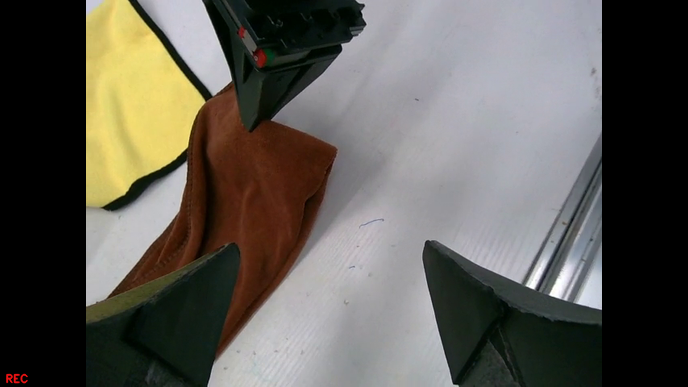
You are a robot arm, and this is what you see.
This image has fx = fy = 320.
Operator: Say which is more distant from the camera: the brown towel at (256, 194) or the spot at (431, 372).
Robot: the brown towel at (256, 194)
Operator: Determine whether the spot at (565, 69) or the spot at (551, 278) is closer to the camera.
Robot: the spot at (551, 278)
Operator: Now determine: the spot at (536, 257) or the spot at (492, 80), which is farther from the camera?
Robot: the spot at (492, 80)
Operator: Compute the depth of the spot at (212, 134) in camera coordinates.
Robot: 277 mm
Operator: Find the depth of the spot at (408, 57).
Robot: 338 mm
